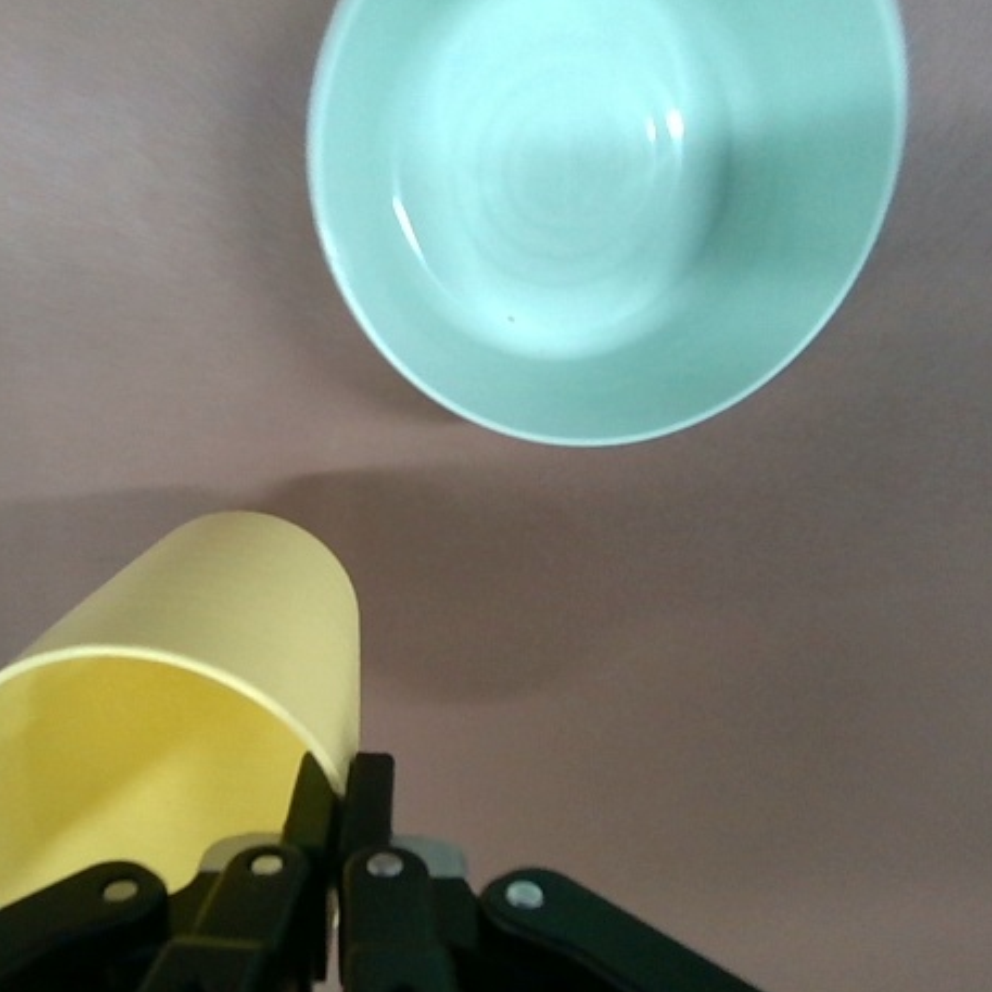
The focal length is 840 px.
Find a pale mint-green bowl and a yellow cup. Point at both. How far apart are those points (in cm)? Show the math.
Pale mint-green bowl: pixel (598, 200), depth ≈ 21.3 cm
Yellow cup: pixel (148, 732), depth ≈ 20.2 cm
Gap across the image ≈ 17.3 cm
Depth gap = 21.3 − 20.2 = 1.1 cm
Distance = √(gap across the image² + depth gap²) = √(17.3² + 1.1²) = 17.3 cm
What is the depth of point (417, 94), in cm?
20.2
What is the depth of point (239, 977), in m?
0.088
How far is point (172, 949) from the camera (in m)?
0.092
